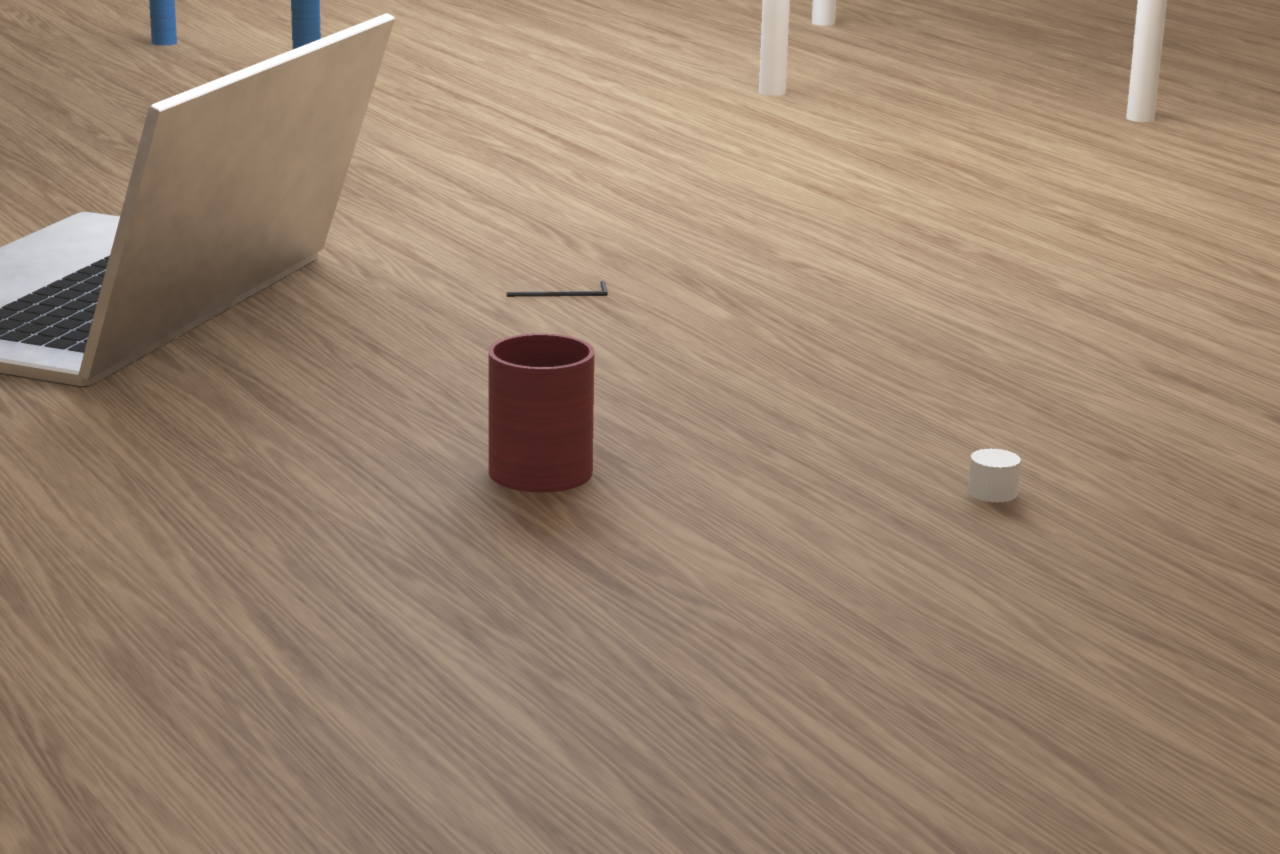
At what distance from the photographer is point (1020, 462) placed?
1.411m

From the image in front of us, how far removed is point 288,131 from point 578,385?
39.5cm

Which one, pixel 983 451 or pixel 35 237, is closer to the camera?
pixel 983 451

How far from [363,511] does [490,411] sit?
0.101 m

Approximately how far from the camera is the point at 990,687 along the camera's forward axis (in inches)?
46.52

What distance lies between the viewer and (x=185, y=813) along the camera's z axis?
1.050 meters

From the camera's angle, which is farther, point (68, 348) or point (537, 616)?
point (68, 348)

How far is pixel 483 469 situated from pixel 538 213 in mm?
576

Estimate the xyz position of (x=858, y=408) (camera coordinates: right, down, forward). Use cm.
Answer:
(14.8, -1.2, 155.3)

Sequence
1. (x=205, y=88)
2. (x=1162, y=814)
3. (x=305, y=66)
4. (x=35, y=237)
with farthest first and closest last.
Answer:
(x=35, y=237)
(x=305, y=66)
(x=205, y=88)
(x=1162, y=814)

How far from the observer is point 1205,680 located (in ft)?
3.918

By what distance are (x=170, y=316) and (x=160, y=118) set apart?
202 mm

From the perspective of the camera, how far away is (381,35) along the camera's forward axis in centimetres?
173.9

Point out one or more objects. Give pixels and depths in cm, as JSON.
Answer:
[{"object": "laptop", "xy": [194, 214], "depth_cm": 158.2}, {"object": "hex key", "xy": [561, 293], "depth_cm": 176.4}]

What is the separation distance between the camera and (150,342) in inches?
63.63

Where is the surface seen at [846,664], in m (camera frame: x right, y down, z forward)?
(0.108, 0.124, 1.202)

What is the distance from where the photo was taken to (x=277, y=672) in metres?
1.180

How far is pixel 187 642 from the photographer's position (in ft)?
3.968
